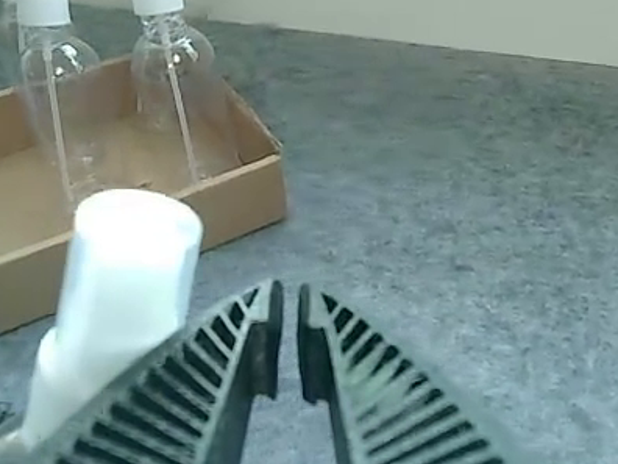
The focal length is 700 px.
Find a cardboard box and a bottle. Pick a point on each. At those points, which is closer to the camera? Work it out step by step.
Cardboard box: at (5, 217), depth ≈ 38.1 cm
Bottle: at (175, 74), depth ≈ 33.8 cm
Depths: 33.8 < 38.1
Closer to the camera: bottle
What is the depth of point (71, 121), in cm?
34.7
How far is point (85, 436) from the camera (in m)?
0.085
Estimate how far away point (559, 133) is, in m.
0.411
